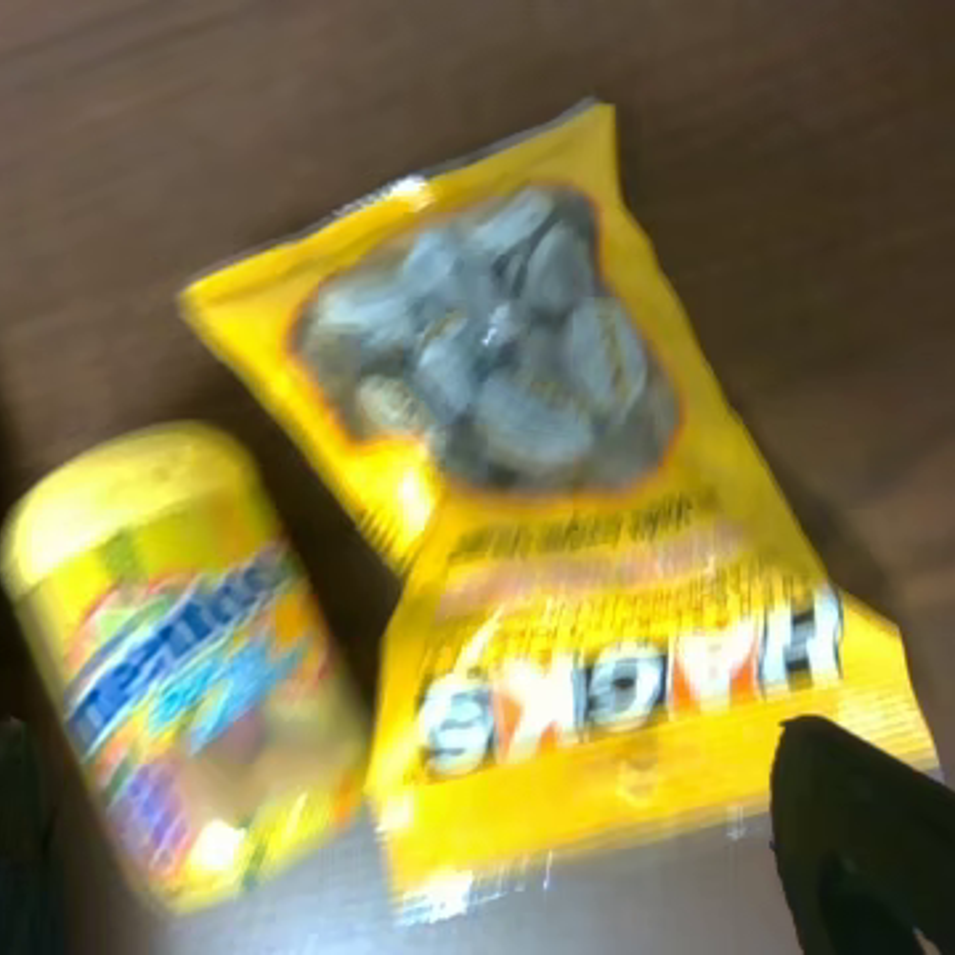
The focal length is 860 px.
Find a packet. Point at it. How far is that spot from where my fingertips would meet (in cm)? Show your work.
Where the fingertips would meet: at (393, 789), depth: about 9.5 cm
Packet: at (452, 332), depth: about 18.0 cm
Ahead = object depth - fingertip depth = 18.0 - 9.5 = 8.5 cm
Right of the fingertips: about 1.2 cm
Down from the fingertips: about -6.4 cm
Distance = sqrt(ahead^2 + right^2 + down^2) = sqrt(8.5^2 + 1.2^2 + (-6.4)^2) = 10.7 cm
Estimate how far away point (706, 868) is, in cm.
19.7
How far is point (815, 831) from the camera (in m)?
0.081
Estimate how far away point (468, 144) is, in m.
0.224
